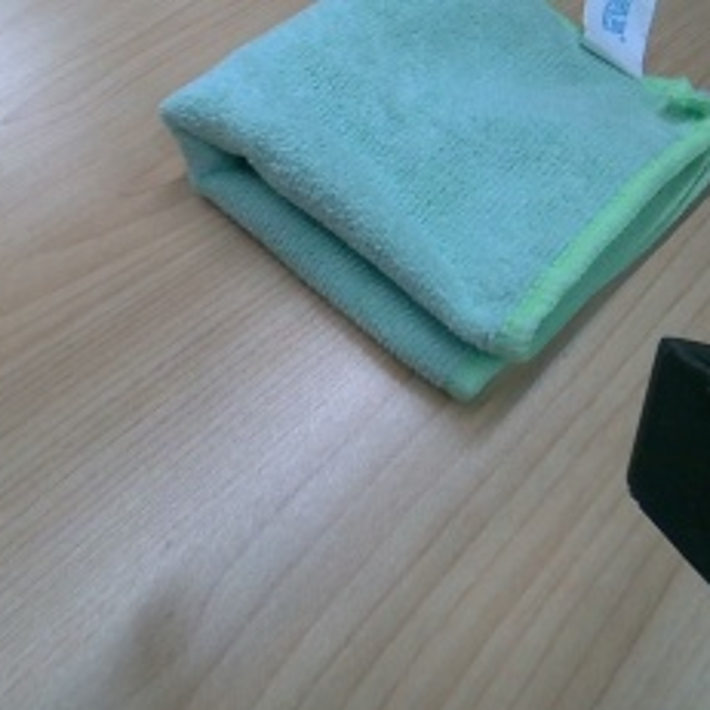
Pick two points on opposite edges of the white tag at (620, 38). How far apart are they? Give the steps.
Actual size ≈ 2.0 cm
Opposite edges: (585, 38), (646, 38)
Size in pixels = 646 − 585 = 61 px
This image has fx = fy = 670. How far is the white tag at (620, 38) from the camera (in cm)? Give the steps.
Distance from the camera = focal length × actual size ÷ size in pixels = 670 × 2.0 ÷ 61 = 22.0 cm
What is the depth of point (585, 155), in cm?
17.9
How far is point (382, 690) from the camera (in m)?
0.142
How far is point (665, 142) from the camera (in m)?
0.181
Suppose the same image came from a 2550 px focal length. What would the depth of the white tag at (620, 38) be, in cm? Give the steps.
Distance from the camera = focal length × actual size ÷ size in pixels = 2550 × 2.0 ÷ 61 = 83.6 cm
